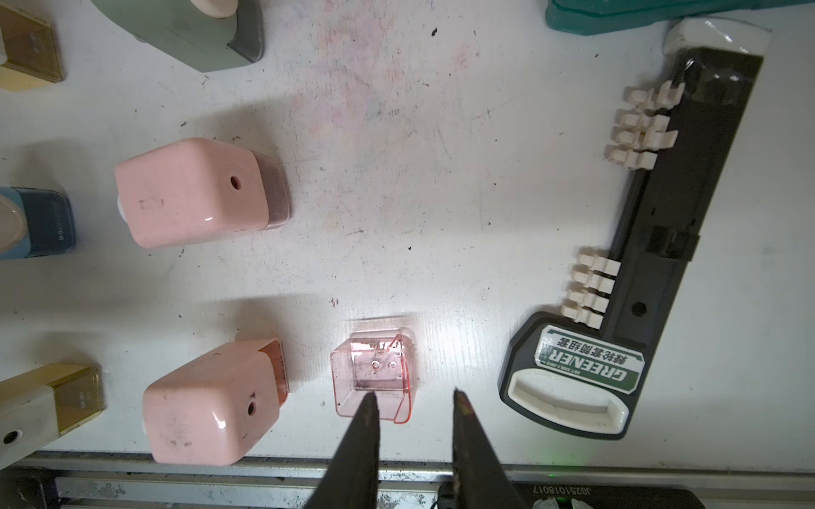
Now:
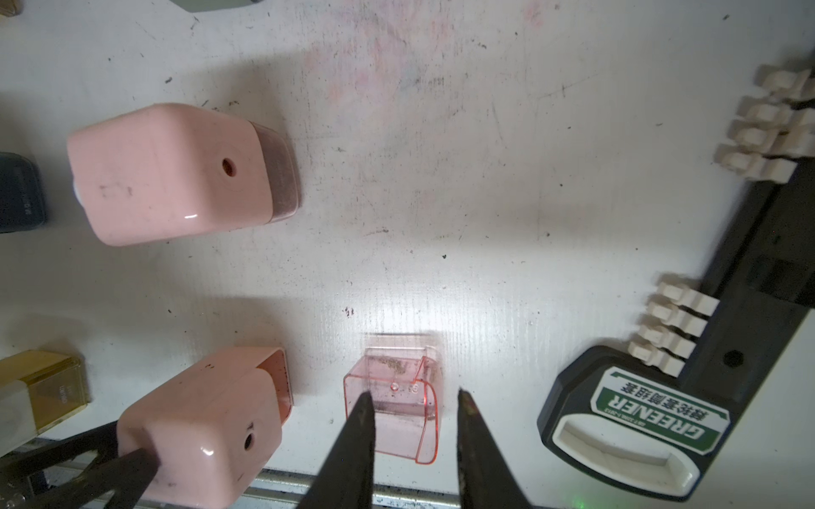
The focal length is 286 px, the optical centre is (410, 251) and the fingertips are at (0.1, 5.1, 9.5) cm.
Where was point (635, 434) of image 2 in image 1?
[573, 382]
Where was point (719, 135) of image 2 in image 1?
[605, 138]
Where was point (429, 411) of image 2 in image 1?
[406, 384]
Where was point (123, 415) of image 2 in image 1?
[146, 390]
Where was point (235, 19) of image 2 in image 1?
[237, 75]
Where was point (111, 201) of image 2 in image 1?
[147, 211]
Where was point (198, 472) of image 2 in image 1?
[210, 431]
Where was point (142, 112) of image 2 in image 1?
[173, 144]
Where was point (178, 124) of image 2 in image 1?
[200, 151]
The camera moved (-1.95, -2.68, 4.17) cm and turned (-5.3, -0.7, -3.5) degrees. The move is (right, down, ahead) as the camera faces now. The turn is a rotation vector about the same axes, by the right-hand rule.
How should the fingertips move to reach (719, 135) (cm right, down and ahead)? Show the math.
Match in image 1: (605, 138)
Lens distortion: small
Without the rotation = (605, 138) rotated by (5.3, 0.7, 3.5) degrees = (626, 118)
Shift in x = 626 - 719 = -93 px
Pixels from centre = 626 - 410 = 216 px
Depth = (focal length × move right - pixels from centre × move ahead) / shift = (286 × (-1.95) - 216 × 4.17) / (-93) = (-557.7 - 900.72) / (-93) = -1458.42 / (-93) = 15.7 cm
Right of the camera ≈ 17.0 cm
Down from the camera ≈ -6.0 cm
Offset = (right, down, depth) - fingertips = (17.0, -6.0, 15.7) - (0.1, 5.1, 9.5) = (16.9, -11.1, 6.2) cm
Is that point where the fingertips would close? no
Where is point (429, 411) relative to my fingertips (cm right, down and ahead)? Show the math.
Match in image 1: (406, 384)
Lens distortion: small
Without the rotation = (406, 384) rotated by (5.3, 0.7, 3.5) degrees = (403, 353)
Shift in y = 353 - 411 = -58 px
Pixels from centre = 353 - 251 = 102 px
Depth = (focal length × move down - pixels from centre × move ahead) / shift = (286 × (-2.68) - 102 × 4.17) / (-58) = (-766.48 - 425.34) / (-58) = -1191.82 / (-58) = 20.5 cm
Right of the camera ≈ 1.4 cm
Down from the camera ≈ 10.8 cm
Offset = (right, down, depth) - fingertips = (1.4, 10.8, 20.5) - (0.1, 5.1, 9.5) = (1.3, 5.7, 11.0) cm
Is that point where the fingertips would close? no
